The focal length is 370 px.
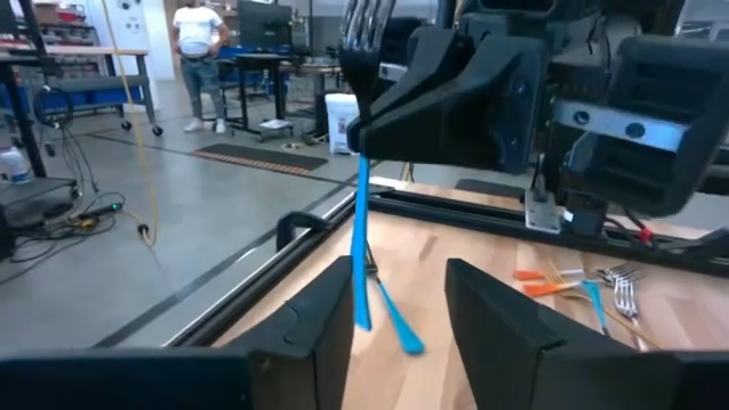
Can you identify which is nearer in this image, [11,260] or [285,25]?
[11,260]

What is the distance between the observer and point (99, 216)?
2.419 m

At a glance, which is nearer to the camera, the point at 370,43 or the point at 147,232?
the point at 370,43

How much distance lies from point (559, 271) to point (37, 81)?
3.396 metres

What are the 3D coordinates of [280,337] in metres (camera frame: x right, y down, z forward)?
(-0.014, 0.022, 0.061)

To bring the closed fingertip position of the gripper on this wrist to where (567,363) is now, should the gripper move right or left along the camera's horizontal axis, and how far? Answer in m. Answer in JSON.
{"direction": "right", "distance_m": 0.019}

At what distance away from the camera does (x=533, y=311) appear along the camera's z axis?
7.2cm

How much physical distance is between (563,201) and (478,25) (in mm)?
557

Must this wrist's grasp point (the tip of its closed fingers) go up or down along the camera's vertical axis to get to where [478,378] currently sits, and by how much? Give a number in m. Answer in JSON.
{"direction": "down", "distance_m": 0.019}

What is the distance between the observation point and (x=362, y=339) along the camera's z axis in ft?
1.207

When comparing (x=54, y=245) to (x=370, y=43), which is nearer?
(x=370, y=43)

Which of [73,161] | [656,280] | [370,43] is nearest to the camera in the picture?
[370,43]

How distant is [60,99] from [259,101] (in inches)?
107.60

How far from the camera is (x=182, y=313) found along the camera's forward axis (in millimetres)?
1638

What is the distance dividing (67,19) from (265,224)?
3963 millimetres

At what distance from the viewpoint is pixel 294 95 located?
5.266m

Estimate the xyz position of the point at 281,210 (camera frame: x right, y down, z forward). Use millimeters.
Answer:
(-626, 12, 2693)

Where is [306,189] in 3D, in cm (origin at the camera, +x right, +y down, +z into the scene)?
(-50.7, -15.7, 308.5)

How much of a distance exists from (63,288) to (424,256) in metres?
1.997

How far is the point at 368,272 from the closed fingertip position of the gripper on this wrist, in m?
0.374

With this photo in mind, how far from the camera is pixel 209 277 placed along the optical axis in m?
1.899

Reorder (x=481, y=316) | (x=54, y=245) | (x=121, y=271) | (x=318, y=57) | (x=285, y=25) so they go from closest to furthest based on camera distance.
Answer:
(x=481, y=316)
(x=121, y=271)
(x=54, y=245)
(x=285, y=25)
(x=318, y=57)

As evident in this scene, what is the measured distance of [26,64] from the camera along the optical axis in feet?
7.520

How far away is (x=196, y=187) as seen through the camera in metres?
3.027

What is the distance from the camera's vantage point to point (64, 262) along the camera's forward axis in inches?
76.70

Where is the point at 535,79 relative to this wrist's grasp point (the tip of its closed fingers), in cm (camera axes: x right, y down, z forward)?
(5.8, -7.1, 3.8)

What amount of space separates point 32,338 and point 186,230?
98.1 centimetres
